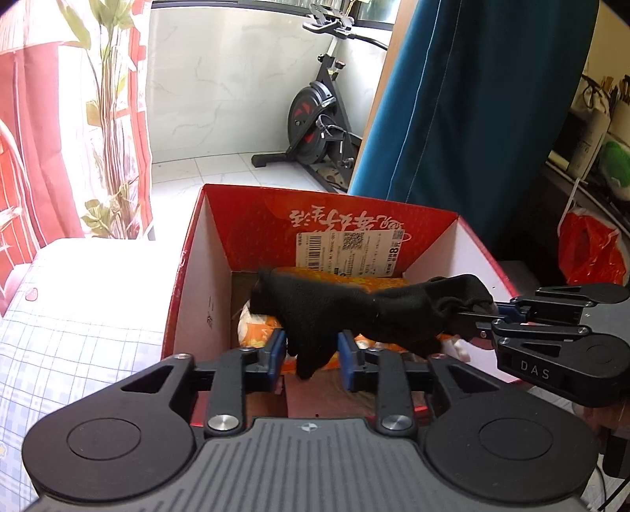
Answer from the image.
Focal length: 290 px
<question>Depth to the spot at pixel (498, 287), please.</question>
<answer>That's 0.265 m.</answer>
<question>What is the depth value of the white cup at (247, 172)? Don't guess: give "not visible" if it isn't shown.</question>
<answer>not visible</answer>
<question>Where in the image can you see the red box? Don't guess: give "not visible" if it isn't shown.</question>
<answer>(189, 284)</answer>
